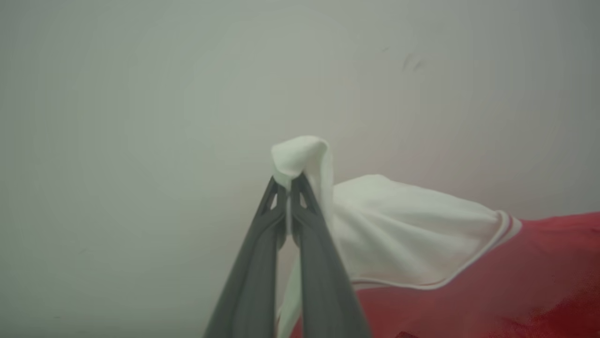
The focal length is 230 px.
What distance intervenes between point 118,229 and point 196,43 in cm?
22.4

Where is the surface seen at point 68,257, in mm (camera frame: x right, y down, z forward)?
(-286, 119, 270)

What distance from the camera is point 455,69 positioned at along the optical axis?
212 mm

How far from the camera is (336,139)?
23.0cm

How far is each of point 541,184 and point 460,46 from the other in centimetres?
20.0

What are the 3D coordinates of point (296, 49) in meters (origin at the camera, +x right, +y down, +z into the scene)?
(-0.002, -0.098, 0.201)

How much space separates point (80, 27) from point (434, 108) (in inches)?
12.95

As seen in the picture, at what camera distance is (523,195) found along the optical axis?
26.4 centimetres

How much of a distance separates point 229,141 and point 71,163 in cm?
16.8

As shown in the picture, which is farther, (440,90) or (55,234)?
(55,234)

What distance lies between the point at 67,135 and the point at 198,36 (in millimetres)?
167

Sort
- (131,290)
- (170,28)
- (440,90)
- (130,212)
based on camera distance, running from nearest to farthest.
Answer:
(170,28), (440,90), (130,212), (131,290)

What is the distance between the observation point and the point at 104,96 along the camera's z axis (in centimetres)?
20.8

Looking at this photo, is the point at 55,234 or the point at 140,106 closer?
the point at 140,106

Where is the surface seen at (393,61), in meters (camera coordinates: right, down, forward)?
(0.086, -0.091, 0.208)

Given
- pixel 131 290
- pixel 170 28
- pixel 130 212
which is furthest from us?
pixel 131 290

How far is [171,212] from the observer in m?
0.251

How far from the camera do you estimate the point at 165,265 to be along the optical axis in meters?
0.275

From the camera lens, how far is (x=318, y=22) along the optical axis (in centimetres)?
19.5

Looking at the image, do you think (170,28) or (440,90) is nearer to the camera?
(170,28)

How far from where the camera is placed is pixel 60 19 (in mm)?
184

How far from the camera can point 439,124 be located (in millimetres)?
229

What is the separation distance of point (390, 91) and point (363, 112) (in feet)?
0.101
